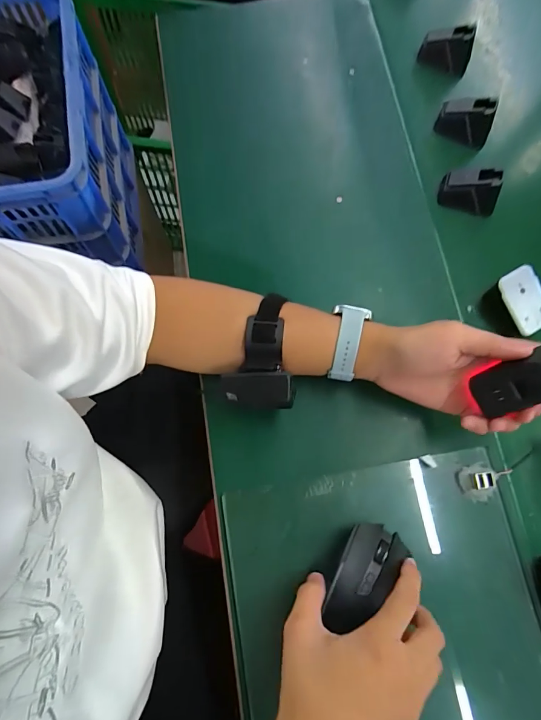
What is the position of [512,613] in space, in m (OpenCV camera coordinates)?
(0.232, 0.244, 0.339)

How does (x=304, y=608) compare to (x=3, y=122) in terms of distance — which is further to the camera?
(x=3, y=122)

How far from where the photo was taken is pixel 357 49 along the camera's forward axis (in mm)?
547

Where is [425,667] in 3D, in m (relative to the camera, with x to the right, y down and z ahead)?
(0.114, 0.226, 0.257)

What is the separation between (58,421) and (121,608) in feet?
0.625

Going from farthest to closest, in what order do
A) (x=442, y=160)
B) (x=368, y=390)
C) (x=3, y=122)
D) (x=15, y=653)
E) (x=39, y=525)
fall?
(x=3, y=122)
(x=442, y=160)
(x=368, y=390)
(x=39, y=525)
(x=15, y=653)

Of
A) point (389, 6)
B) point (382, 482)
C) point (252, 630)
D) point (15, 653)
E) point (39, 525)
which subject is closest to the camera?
point (15, 653)

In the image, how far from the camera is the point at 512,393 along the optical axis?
301mm

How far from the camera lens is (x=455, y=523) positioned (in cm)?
38.2

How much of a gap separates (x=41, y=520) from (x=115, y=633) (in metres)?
0.135

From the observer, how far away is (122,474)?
0.449m

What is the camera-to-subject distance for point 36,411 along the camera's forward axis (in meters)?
0.287

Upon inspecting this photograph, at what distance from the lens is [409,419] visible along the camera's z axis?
0.420 m

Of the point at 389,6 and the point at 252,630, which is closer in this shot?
the point at 252,630

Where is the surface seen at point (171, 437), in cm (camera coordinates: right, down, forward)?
(-14.6, 12.1, 56.8)

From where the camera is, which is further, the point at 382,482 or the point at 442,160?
the point at 442,160

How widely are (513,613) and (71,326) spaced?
1.528ft

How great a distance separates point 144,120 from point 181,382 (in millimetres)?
1273

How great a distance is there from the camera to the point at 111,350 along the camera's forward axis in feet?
1.081

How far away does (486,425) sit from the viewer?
1.070ft

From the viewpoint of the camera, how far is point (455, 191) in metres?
0.476

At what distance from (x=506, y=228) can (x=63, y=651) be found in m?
1.220

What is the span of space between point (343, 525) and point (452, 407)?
0.155 m
